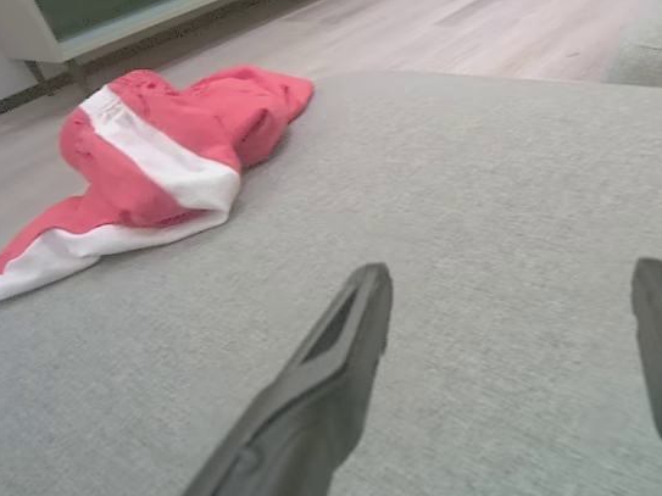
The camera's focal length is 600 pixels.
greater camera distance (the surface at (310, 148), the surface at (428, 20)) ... The surface at (428, 20).
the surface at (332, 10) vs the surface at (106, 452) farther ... The surface at (332, 10).
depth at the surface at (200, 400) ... 23.8 centimetres.
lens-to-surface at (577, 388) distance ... 17.1 centimetres.
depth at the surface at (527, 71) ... 135.6 centimetres.
